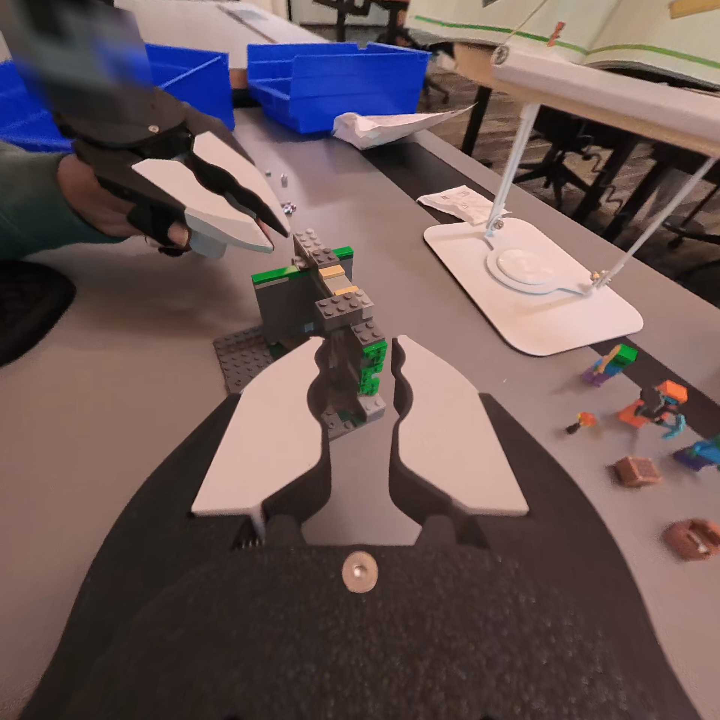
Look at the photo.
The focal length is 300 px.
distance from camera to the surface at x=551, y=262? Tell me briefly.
The camera is separated from the surface at x=551, y=262 by 363 mm.
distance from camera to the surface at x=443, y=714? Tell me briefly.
The camera is separated from the surface at x=443, y=714 by 37 mm.
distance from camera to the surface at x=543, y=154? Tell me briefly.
The camera is separated from the surface at x=543, y=154 by 2669 mm.
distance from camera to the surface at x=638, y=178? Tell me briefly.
The camera is separated from the surface at x=638, y=178 by 2393 mm.
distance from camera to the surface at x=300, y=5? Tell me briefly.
The camera is separated from the surface at x=300, y=5 by 4819 mm.
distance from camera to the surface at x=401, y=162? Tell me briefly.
The camera is separated from the surface at x=401, y=162 by 535 mm.
